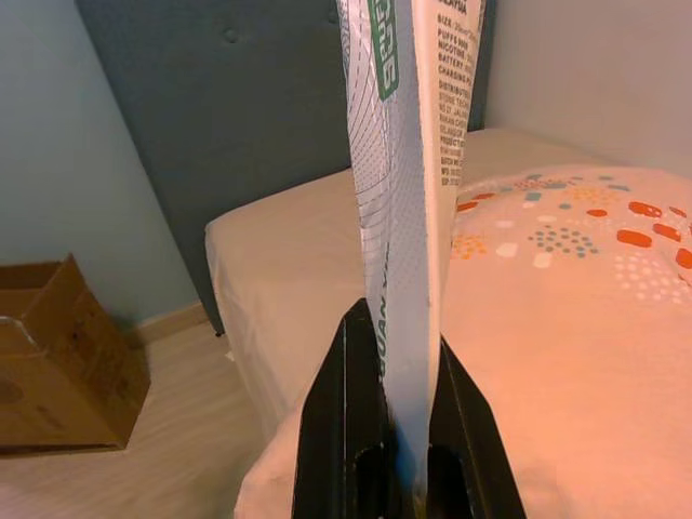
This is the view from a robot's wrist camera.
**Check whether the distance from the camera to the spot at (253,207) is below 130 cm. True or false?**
True.

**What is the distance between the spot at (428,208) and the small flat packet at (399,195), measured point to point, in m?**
0.008

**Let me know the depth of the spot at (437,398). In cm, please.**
7.1

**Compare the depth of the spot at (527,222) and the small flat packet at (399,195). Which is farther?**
spot at (527,222)

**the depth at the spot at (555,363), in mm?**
329

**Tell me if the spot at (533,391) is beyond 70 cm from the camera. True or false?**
False.

